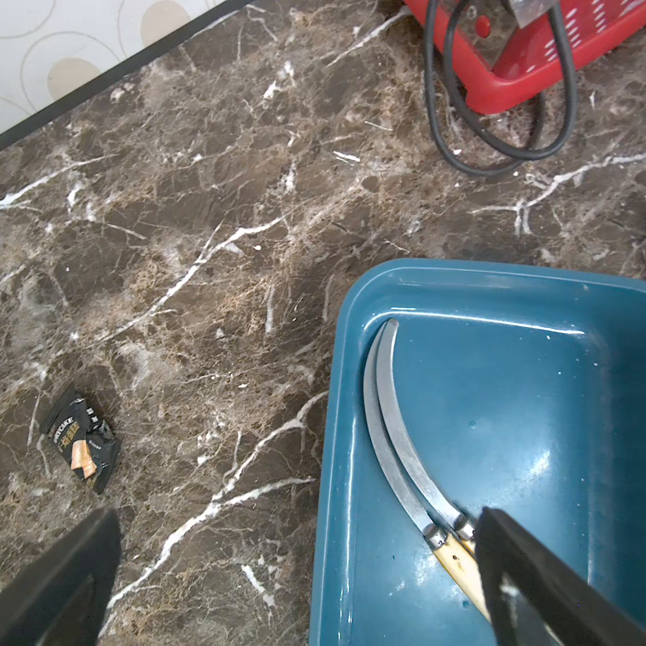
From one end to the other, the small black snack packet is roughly 7.8 cm.
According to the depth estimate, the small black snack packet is 30.5 cm from the camera.
